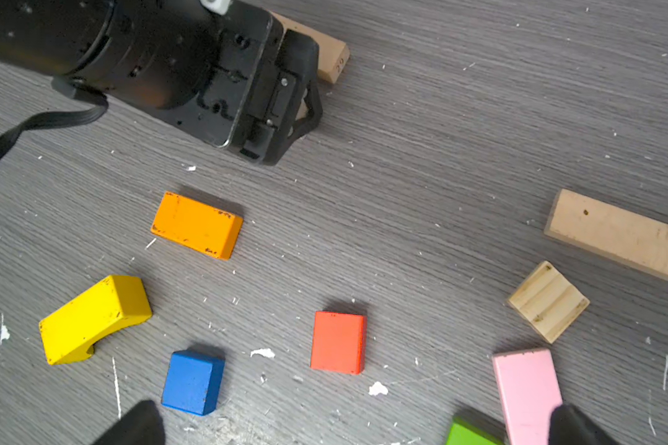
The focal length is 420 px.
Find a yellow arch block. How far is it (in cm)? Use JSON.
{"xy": [94, 318], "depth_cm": 26.1}
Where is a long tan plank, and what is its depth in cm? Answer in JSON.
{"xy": [627, 236], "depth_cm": 22.4}
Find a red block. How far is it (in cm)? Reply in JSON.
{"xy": [337, 343], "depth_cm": 24.0}
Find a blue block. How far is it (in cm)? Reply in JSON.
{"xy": [193, 382], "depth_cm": 25.2}
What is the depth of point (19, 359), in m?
0.297
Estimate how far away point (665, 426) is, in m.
0.211
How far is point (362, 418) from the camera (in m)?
0.241
